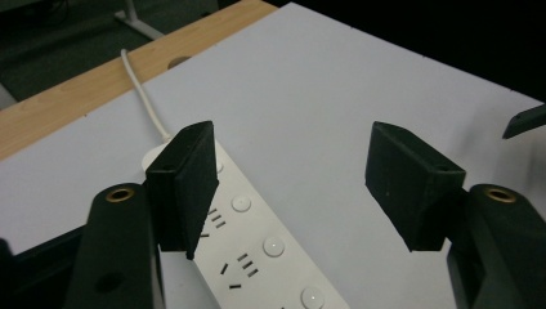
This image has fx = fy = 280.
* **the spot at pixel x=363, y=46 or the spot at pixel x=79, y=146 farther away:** spot at pixel x=363, y=46
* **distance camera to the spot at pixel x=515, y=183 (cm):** 29
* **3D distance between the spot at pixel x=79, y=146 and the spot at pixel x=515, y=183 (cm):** 45
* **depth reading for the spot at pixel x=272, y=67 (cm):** 38
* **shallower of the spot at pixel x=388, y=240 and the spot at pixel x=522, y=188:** spot at pixel x=388, y=240
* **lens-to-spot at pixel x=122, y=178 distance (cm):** 26
